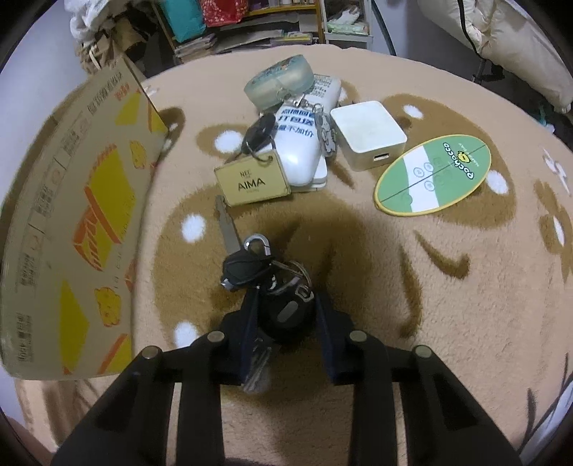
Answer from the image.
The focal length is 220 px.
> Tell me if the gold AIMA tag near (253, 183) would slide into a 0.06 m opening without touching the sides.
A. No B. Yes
B.
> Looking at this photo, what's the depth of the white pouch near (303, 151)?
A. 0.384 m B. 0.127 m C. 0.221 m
B.
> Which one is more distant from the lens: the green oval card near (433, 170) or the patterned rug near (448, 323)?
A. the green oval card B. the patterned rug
A.
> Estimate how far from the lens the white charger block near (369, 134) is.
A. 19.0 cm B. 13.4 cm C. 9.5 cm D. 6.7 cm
B.
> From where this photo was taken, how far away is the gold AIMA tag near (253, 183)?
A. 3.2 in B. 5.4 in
B.
